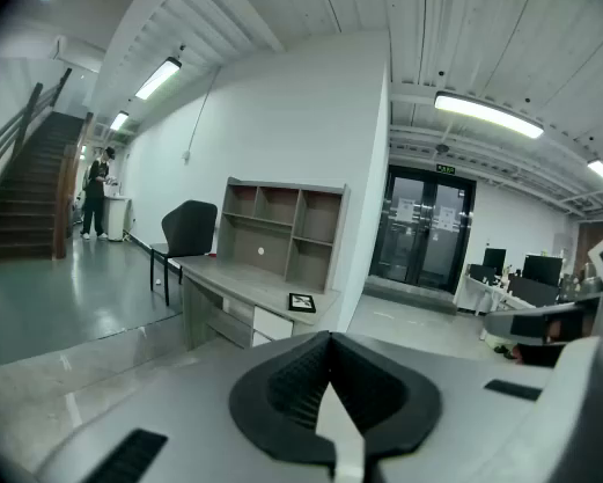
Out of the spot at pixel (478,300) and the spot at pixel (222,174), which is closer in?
Closer: the spot at pixel (222,174)
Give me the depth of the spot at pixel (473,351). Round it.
Around 4 ft.
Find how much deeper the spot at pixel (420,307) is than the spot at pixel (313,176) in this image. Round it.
Just about 5 ft.
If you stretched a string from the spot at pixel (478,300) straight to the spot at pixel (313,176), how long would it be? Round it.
That's roughly 13 ft.
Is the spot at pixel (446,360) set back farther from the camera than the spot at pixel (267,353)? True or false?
false
